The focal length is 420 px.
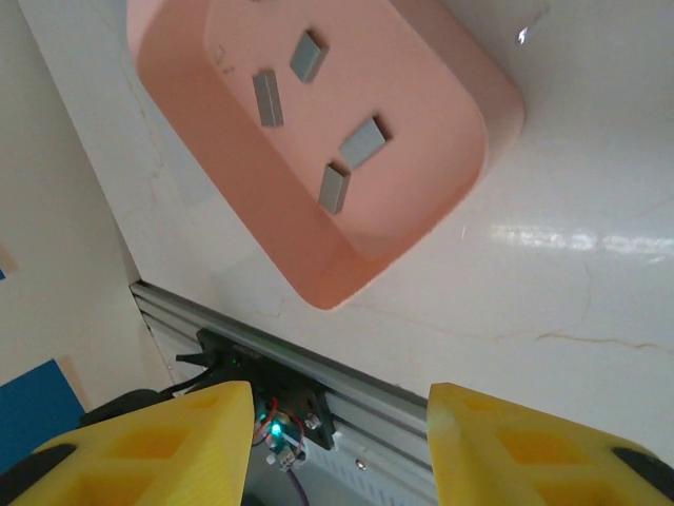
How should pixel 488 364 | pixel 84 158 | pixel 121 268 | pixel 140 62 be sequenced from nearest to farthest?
pixel 488 364
pixel 140 62
pixel 84 158
pixel 121 268

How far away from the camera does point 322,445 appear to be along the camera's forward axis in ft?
1.16

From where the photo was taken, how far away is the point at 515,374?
0.629 feet

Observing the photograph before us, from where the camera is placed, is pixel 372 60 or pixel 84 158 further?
pixel 84 158

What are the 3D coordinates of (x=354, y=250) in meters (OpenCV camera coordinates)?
(0.011, -0.001, 0.230)

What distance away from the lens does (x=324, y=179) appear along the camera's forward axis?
22.0 centimetres

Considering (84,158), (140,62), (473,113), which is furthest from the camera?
(84,158)

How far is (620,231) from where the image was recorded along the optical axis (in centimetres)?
13.6

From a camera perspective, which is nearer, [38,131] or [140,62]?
[140,62]

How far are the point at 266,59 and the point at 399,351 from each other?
0.579ft

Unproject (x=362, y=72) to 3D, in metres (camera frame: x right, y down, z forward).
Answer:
(0.012, -0.078, 0.177)

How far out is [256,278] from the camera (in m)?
0.33

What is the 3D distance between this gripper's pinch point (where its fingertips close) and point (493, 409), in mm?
34

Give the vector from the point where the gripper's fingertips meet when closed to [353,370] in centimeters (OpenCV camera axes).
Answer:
(1.2, 5.0, 20.0)

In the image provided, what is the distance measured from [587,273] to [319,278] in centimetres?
12.1

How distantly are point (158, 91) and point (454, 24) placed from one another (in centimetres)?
16.6

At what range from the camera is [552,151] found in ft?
0.46

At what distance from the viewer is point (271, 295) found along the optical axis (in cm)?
32.3

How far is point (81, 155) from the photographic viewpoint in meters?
0.55

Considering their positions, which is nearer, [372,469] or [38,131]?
[372,469]

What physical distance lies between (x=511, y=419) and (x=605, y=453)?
0.01m

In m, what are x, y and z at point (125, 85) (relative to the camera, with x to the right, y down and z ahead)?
(-0.176, -0.140, 0.344)

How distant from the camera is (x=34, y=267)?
0.52 meters

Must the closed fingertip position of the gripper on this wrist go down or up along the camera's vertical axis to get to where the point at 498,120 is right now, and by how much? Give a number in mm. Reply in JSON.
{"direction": "up", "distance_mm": 73}

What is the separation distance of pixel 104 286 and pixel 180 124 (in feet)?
1.48

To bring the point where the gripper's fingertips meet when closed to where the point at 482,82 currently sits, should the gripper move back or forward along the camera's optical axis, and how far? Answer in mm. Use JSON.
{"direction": "forward", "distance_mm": 32}

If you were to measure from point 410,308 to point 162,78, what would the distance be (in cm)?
18.9
